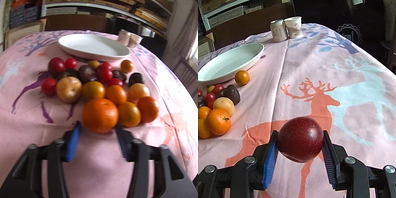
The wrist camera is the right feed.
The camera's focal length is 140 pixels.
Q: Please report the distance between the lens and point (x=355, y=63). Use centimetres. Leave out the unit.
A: 29.2
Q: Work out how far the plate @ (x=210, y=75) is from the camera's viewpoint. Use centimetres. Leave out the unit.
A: 41.4
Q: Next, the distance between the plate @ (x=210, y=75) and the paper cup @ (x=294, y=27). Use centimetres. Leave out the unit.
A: 36.4
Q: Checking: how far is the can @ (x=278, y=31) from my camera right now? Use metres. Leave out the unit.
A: 0.504
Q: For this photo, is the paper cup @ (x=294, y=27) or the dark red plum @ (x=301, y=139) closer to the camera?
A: dark red plum
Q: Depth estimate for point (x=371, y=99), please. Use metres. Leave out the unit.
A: 0.204
